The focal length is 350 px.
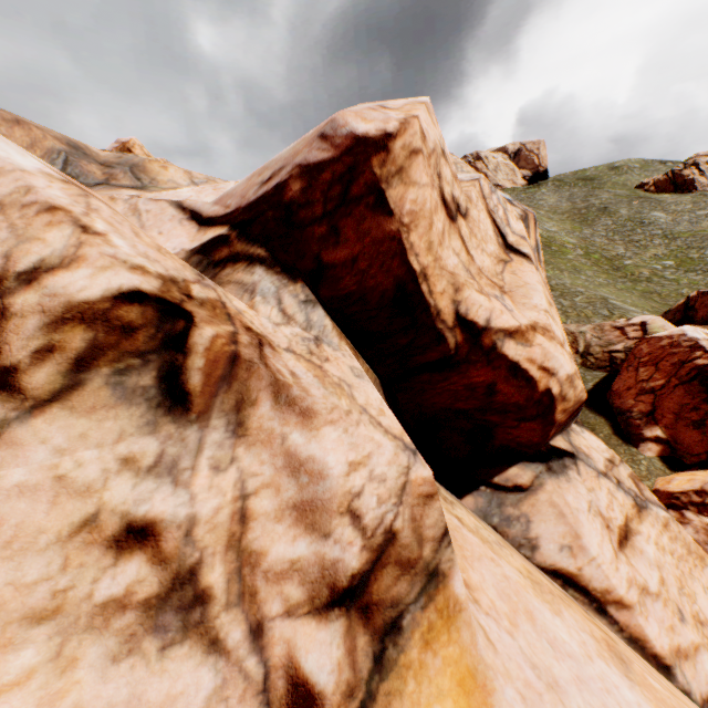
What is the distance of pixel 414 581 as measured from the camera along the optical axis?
4520mm

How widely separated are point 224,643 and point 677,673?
908 centimetres

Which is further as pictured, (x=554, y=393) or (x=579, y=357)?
(x=579, y=357)

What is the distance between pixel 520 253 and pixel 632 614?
904 centimetres

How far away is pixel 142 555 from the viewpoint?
355 centimetres

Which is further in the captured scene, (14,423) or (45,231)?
(45,231)

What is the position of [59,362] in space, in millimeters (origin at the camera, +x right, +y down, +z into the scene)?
(-2879, 81, 3457)

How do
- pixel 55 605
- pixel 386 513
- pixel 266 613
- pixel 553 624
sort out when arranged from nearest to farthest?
1. pixel 55 605
2. pixel 266 613
3. pixel 386 513
4. pixel 553 624

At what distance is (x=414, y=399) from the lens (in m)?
8.28

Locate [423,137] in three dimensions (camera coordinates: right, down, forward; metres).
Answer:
(1.26, -3.95, 6.47)

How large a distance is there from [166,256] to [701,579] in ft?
43.8

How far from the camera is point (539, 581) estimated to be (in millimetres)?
5938

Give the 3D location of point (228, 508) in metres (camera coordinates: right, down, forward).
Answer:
(-1.41, 1.74, 3.99)

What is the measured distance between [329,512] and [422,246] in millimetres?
4962

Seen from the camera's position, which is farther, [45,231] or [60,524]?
[45,231]

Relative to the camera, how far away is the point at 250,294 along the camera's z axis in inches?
235

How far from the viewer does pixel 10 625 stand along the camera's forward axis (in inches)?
115

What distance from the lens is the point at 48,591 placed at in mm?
3195

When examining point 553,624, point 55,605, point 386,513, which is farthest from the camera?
point 553,624

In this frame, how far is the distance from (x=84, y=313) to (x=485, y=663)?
599cm

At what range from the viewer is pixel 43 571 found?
322 centimetres

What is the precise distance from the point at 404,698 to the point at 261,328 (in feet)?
16.3

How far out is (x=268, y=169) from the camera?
654 centimetres
